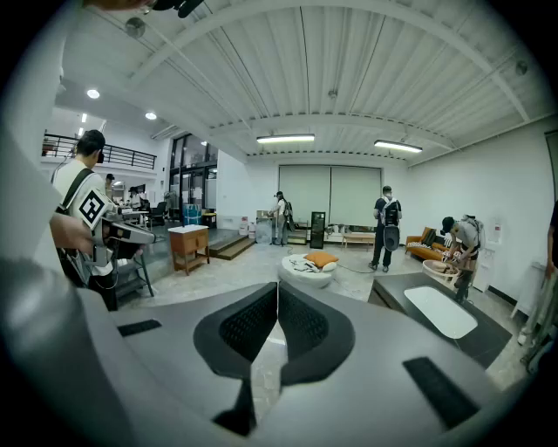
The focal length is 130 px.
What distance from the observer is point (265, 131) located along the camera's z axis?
2.740 meters

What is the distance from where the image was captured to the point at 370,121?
5.800 feet

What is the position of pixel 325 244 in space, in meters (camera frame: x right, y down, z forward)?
(1.410, 0.769, 3.976)

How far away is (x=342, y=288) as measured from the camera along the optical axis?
176.4 cm

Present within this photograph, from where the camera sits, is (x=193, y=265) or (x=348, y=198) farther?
(x=348, y=198)

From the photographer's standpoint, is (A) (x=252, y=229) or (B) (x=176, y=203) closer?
(A) (x=252, y=229)

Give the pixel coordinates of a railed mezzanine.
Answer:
(105,151)

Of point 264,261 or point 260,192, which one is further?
point 260,192

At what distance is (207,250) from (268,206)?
8.129 ft

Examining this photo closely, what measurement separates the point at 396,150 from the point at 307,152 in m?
2.715

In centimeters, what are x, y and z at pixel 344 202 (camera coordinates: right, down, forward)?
(209.9, -56.7, 405.2)

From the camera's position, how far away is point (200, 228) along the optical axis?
221.0 centimetres

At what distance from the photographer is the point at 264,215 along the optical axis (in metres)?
4.288

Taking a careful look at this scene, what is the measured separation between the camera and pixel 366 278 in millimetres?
1994

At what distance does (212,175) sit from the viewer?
5.150 metres

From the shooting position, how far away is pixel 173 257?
190.2 centimetres

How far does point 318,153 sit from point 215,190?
13.842 ft

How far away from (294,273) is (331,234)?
266.2 centimetres

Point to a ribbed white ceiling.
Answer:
[349,71]
